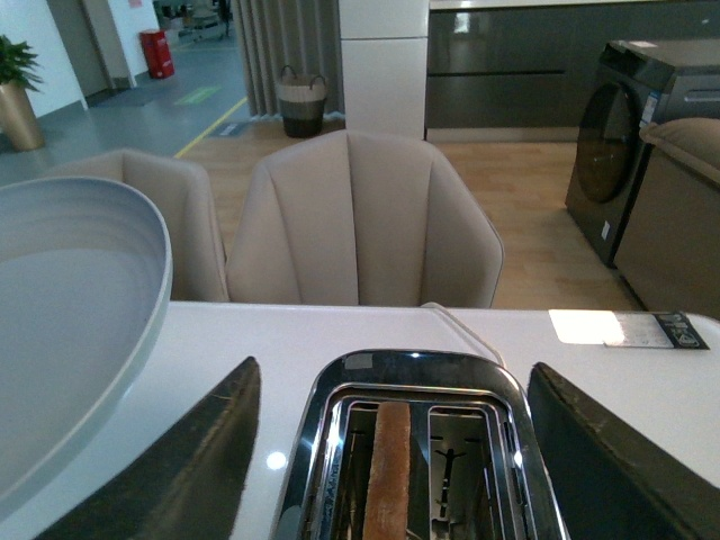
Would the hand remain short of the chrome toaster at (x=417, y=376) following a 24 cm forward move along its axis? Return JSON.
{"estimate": false}
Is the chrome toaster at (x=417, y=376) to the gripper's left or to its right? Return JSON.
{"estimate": "right"}
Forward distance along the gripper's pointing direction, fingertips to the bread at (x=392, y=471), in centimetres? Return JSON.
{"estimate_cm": 5.7}
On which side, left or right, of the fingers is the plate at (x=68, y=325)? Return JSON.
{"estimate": "left"}
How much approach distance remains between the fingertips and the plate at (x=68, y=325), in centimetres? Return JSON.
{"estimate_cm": 9.3}
